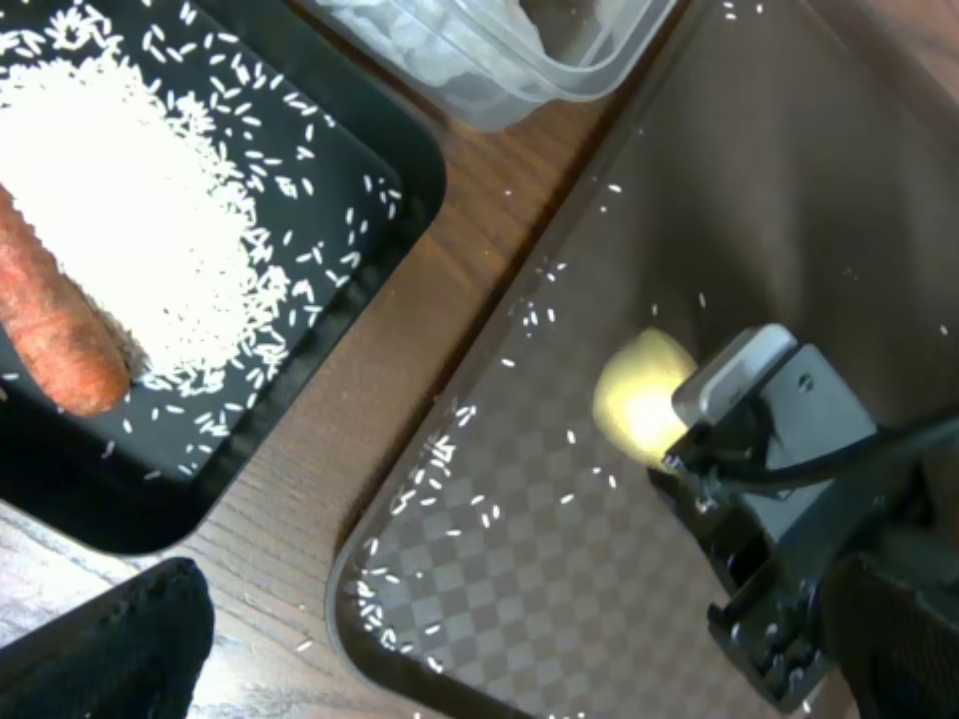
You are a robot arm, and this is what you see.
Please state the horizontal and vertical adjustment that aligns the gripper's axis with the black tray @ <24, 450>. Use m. left by 0.178 m / down by 0.061 m
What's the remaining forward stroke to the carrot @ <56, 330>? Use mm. roughly 129 mm
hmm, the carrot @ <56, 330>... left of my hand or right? left
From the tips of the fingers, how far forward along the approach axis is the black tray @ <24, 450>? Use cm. roughly 12.6 cm
